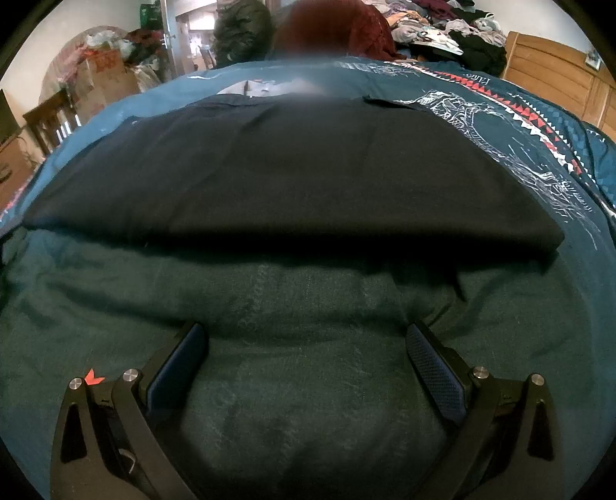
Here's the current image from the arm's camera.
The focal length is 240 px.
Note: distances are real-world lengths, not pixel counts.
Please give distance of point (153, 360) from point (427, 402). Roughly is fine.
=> 11 cm
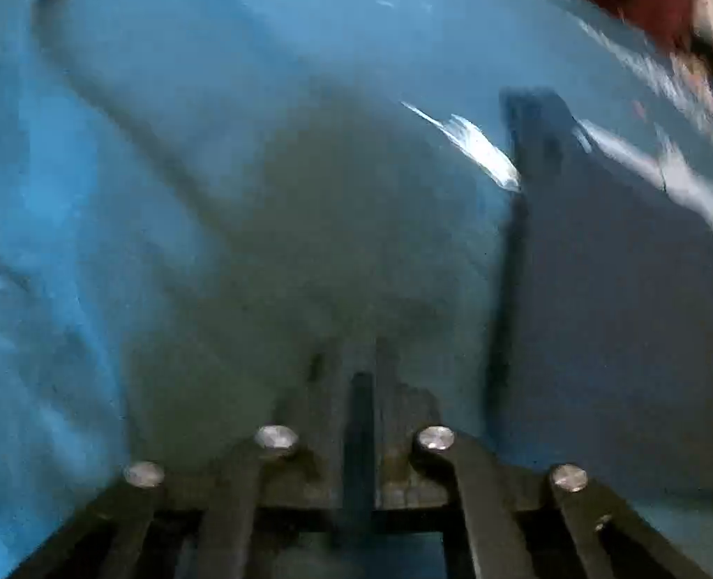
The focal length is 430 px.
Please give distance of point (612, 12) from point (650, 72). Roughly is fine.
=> 62 cm
